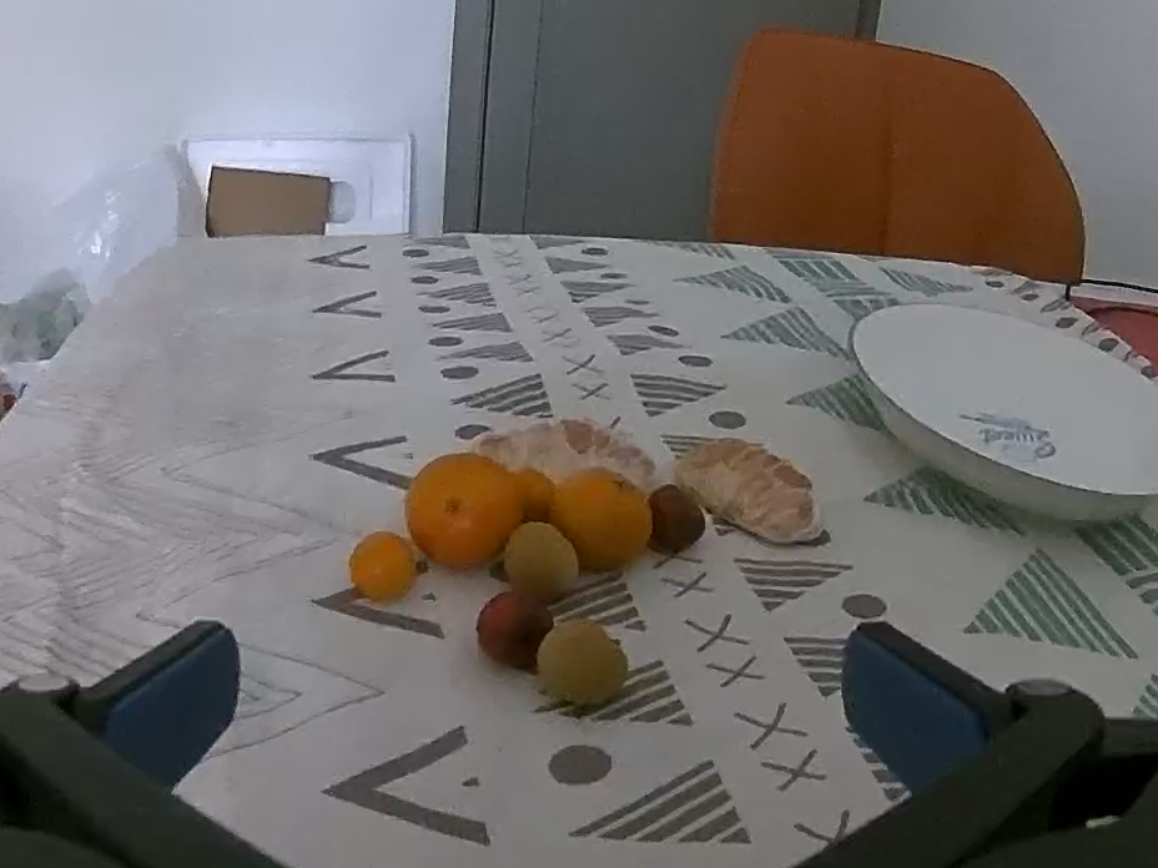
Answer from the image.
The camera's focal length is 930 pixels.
How far away does the white plate @ (1006, 402) sit from the point where this was shot? Use cm. Leave out the unit.
48.7

Is the small orange fruit @ (466, 509) more than 2 cm wide, edge to edge? Yes or no?
yes

Depth estimate for the small orange fruit @ (466, 509), please. Use cm. Leave out the unit.
32.3

What is the direct line distance between the small orange fruit @ (466, 509) and the white plate @ (1006, 402)? Use cm. Leave out the unit.
33.7

